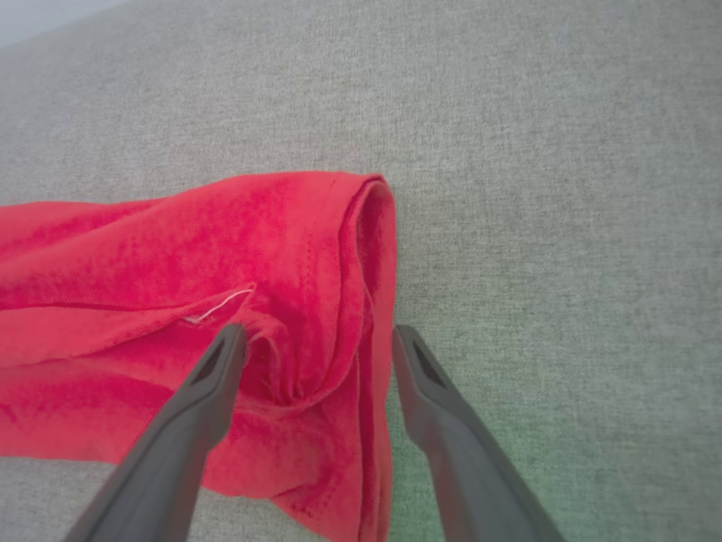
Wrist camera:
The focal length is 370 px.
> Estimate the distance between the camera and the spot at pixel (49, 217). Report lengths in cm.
15.0
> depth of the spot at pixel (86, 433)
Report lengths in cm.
13.0
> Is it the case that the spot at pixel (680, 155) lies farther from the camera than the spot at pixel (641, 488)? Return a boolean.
True
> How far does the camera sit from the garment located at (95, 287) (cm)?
13.1
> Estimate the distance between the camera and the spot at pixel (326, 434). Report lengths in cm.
11.5
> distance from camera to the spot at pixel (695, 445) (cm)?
11.5
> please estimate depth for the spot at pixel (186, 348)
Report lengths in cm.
12.5
